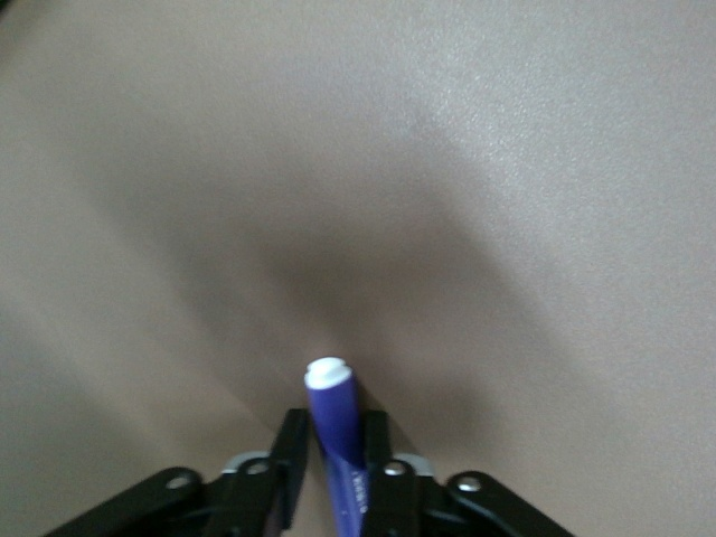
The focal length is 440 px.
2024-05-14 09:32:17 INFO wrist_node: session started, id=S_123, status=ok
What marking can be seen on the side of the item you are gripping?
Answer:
pale, blurry lettering
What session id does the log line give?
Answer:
S_123
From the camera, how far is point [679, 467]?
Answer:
about 14.5 cm
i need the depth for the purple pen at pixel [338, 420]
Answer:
about 14.3 cm
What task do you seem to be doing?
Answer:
Holding a purple marker or pen in the gripper above a plain surface.
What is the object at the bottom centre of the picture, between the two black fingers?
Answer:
a purple marker or pen
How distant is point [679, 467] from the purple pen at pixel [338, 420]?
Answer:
about 11.6 cm
